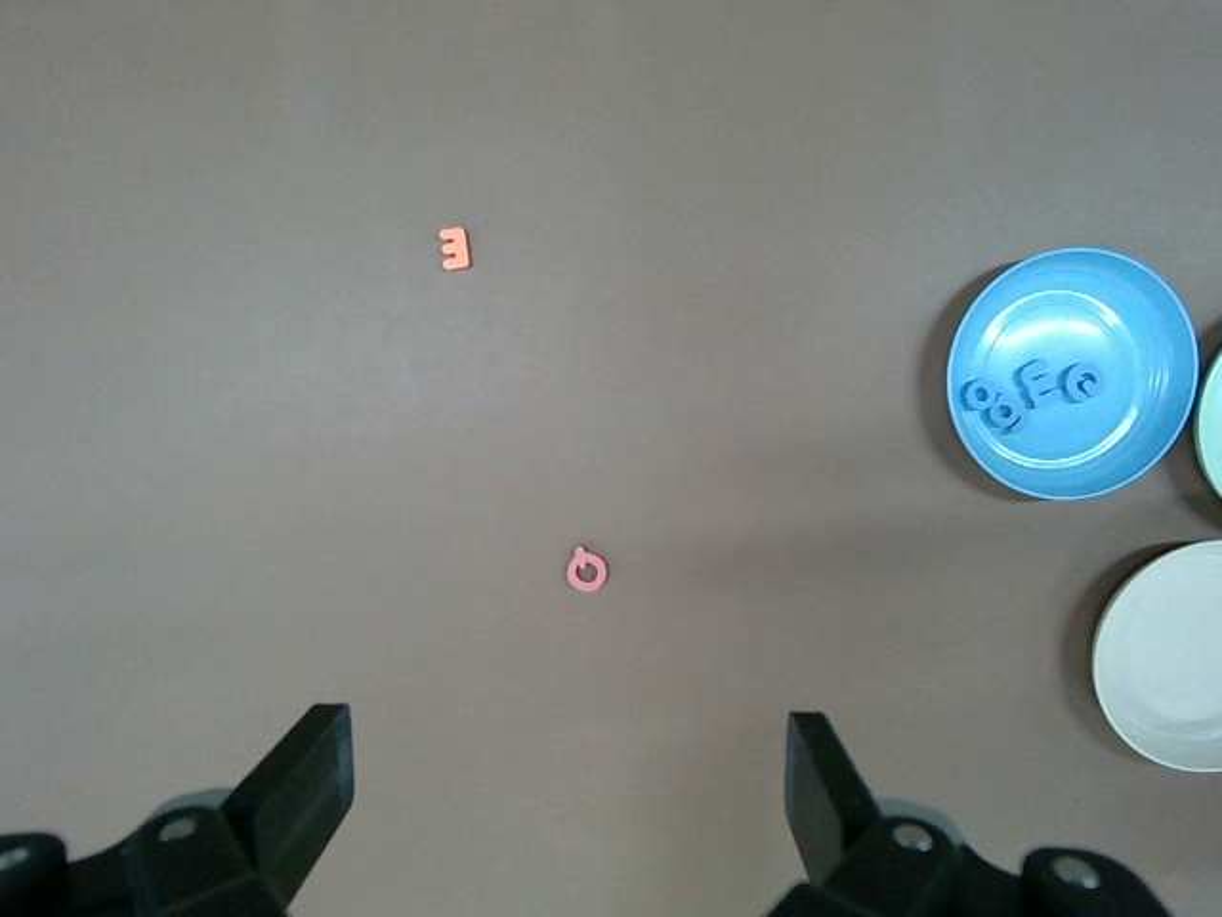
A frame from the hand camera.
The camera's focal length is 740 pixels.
1. Is the breadth of the blue plate @ (x=1072, y=373) smaller than 80mm?
[A] No
[B] Yes
[A]
2. What's the camera depth reading for the blue plate @ (x=1072, y=373)?
[A] 593mm
[B] 5134mm
[C] 2500mm
[D] 1218mm
[A]
